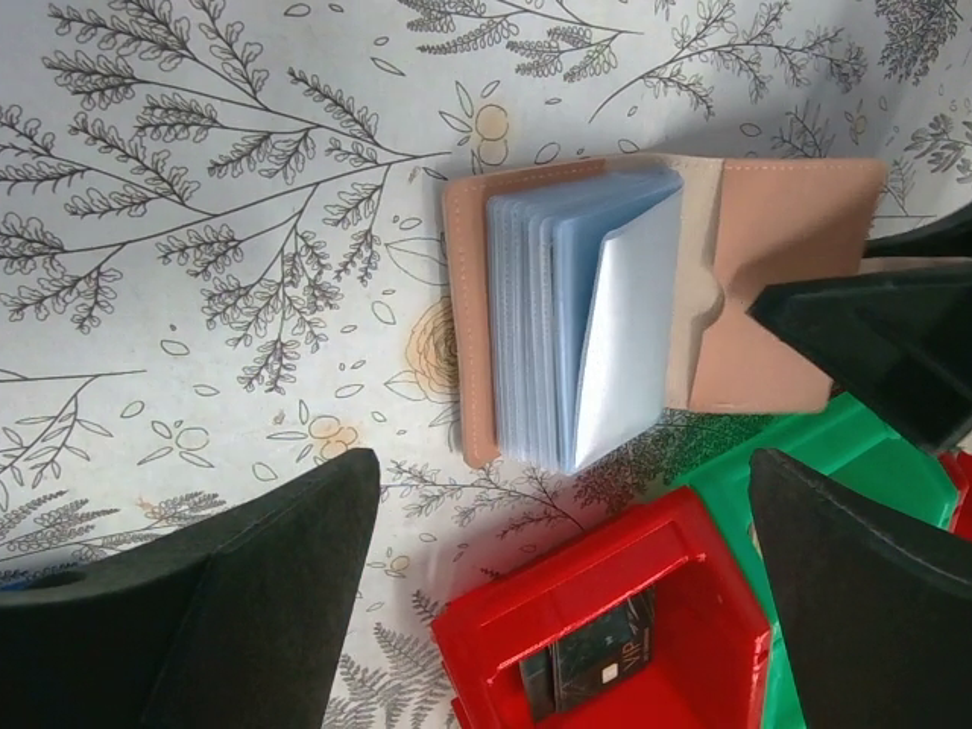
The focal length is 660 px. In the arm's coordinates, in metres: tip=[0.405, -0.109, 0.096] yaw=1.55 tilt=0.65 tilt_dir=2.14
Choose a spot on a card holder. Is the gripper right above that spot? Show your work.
Card holder: pixel (775, 213)
Spot straight below the gripper: (430, 319)
Error right in the picture ~ 0.108 m
Error up in the picture ~ 0.028 m
Picture right, in the arm's axes = (cos(yaw), sin(yaw)) = (cos(1.55), sin(1.55)) = (0.021, 1.000)
Picture up, in the arm's axes = (-sin(yaw), cos(yaw)) = (-1.000, 0.021)
Move = error right * picture right + error up * picture up = 0.108 * (0.021, 1.000) + 0.028 * (-1.000, 0.021) = (-0.026, 0.109) m
Goal = tip + move = (0.405, -0.109) + (-0.026, 0.109) = (0.379, 0.000) m
Distance to move = sqrt((-0.026)**2 + 0.109**2) = 0.112 m
Lined up (within 0.02 m)? 0.112 >= 0.02, so no
